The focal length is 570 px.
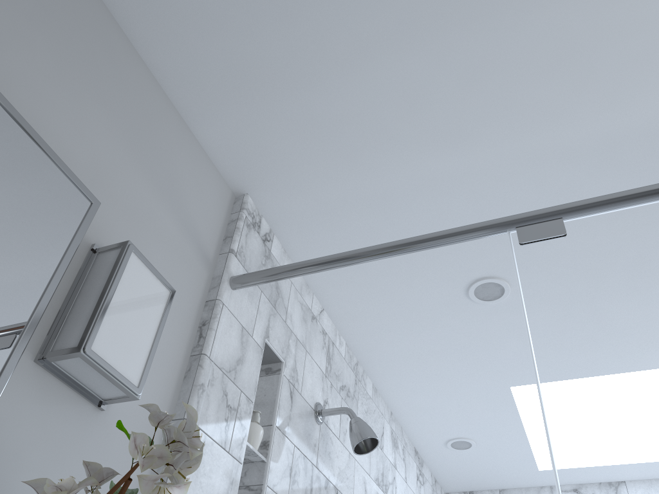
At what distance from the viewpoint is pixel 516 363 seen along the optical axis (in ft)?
17.7

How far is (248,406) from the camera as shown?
16.8ft

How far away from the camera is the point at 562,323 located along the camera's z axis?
5234 millimetres

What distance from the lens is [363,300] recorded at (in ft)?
19.6

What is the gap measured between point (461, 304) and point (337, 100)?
4.47 meters

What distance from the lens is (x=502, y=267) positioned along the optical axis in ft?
18.2

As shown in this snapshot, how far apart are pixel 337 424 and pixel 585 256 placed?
2.75m

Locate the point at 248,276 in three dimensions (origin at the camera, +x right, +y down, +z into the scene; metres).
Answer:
(-0.21, 0.08, 1.49)

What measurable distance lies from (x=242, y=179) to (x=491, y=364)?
4.41m

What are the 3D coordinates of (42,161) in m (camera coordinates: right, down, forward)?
(-0.51, -0.15, 1.01)

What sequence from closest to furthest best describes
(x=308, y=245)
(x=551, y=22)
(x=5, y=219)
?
(x=5, y=219) → (x=551, y=22) → (x=308, y=245)

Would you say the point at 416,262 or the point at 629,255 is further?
the point at 416,262

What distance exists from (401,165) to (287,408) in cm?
403

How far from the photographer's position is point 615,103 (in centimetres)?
140

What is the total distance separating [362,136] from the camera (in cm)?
153

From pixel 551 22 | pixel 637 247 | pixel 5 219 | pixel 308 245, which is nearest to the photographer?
pixel 5 219

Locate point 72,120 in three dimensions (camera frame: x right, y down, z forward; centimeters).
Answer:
(-51, -25, 114)

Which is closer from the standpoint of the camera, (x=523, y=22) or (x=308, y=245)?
(x=523, y=22)

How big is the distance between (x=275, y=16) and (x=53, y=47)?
477 millimetres

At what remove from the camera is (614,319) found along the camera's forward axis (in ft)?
16.5

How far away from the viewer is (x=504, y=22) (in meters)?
1.28

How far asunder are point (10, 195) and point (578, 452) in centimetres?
572
